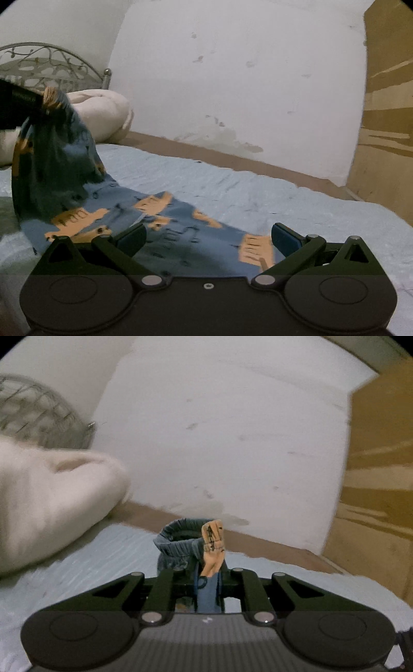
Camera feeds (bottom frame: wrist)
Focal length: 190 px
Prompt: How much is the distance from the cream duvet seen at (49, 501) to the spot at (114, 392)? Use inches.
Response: 67.9 in

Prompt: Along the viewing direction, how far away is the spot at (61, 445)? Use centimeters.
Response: 110.4 cm

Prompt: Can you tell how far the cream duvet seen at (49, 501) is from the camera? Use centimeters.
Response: 25.5 cm

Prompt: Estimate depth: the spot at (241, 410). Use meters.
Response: 1.387 m

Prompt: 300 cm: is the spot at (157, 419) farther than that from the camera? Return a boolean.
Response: false

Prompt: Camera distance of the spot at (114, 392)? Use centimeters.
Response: 139.1 cm

